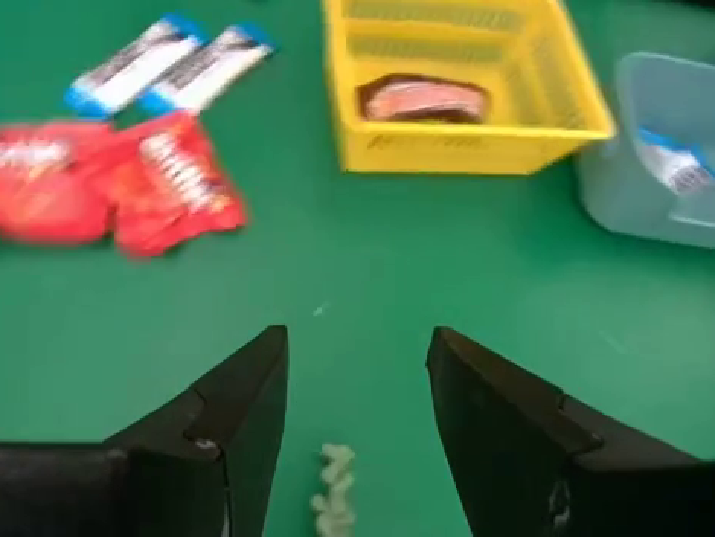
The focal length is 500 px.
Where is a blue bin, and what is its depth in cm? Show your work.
Location: (712, 107)
Opposite edges: (674, 242), (704, 64)
Apparent size = sqrt((704 - 674)^2 + (242 - 64)^2) = 181 px
True size ≈ 11.2 cm
Distance from the camera = focal length * true size / apparent size = 500 * 11.2 / 181 = 30.9 cm
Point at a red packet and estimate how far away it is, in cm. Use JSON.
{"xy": [14, 192], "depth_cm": 24.0}
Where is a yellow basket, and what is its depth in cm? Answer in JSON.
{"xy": [482, 35], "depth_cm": 32.3}
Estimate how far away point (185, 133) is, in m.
0.275
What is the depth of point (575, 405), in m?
0.071
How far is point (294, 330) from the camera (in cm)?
25.0
